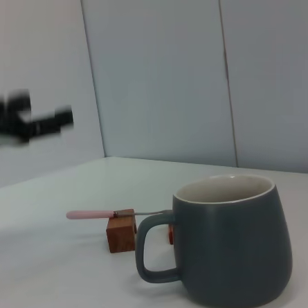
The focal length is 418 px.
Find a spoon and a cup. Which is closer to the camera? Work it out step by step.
Spoon: pixel (109, 214), depth ≈ 49.9 cm
Cup: pixel (234, 239), depth ≈ 31.0 cm
Compare the depths: 31.0 < 49.9
Answer: cup
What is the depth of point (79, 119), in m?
1.01
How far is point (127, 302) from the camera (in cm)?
36.6
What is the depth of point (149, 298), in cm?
36.5
